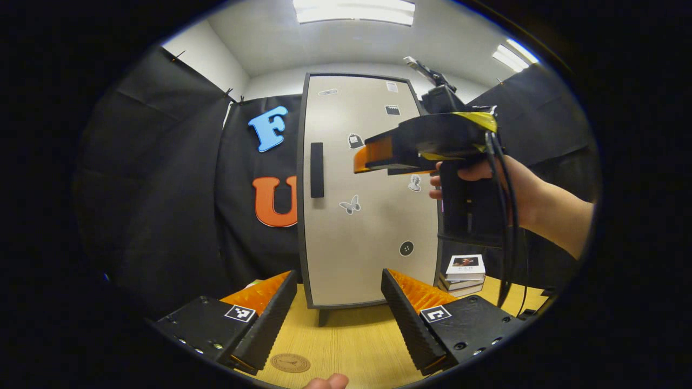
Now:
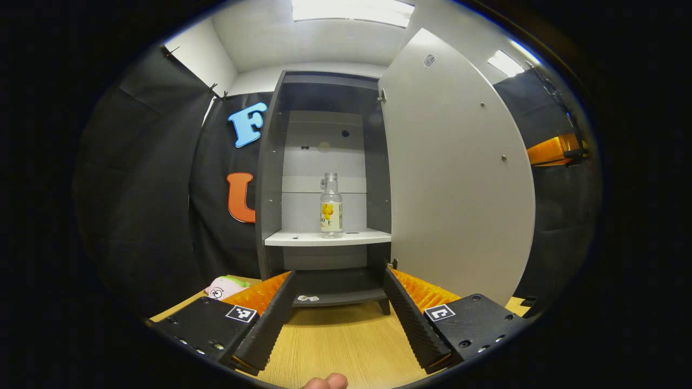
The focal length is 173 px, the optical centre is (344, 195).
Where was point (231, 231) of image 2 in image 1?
[259, 236]
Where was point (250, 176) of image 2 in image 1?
[276, 180]
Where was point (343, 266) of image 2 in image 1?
hidden
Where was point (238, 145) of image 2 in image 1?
[261, 149]
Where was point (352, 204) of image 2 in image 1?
hidden
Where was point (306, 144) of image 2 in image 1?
hidden
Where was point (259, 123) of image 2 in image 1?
[281, 127]
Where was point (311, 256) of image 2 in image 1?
hidden
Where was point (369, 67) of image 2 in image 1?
[381, 67]
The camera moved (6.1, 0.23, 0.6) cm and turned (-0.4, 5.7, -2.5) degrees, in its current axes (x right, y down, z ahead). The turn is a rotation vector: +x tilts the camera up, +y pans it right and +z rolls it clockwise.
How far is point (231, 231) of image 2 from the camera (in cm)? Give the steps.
Match in image 1: (259, 236)
Lens distortion: too large to triangulate
Estimated depth ≈ 68.2 cm
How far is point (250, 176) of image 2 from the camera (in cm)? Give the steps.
Match in image 1: (276, 180)
Lens distortion: too large to triangulate
Estimated depth ≈ 74.0 cm
